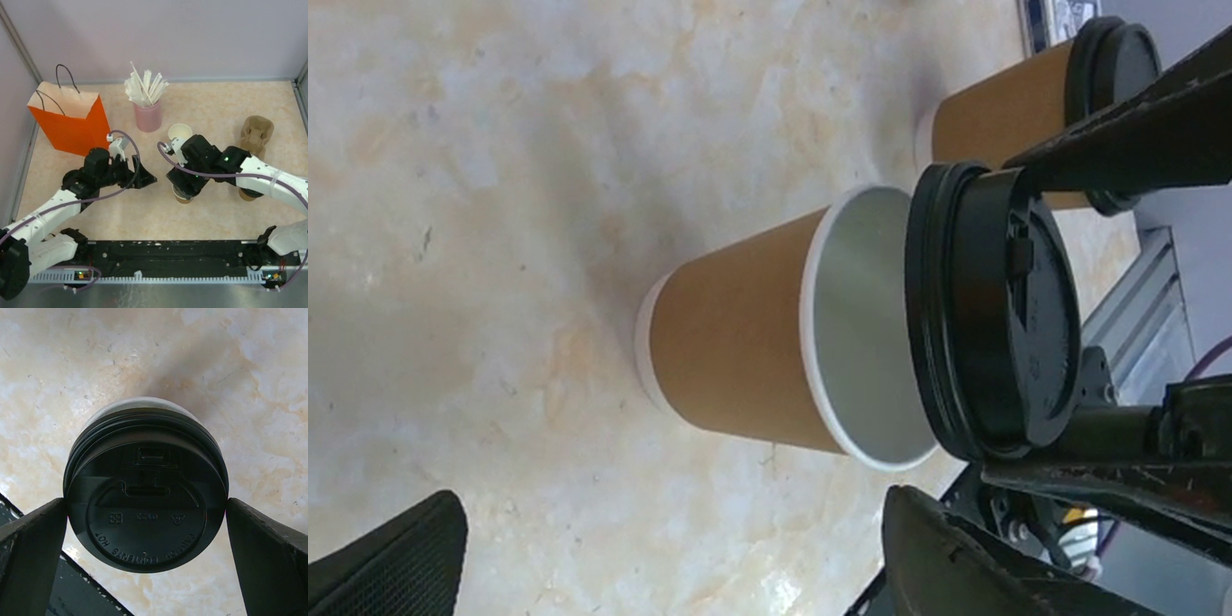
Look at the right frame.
Measured at the fingertips, my distance to the cup at pixel 746,332 is 10 centimeters.
The forward distance from the fingertips along the tool axis to the lid at pixel 991,313 is 6 centimeters.
To grasp the lid at pixel 991,313, the jaws have to slide right.
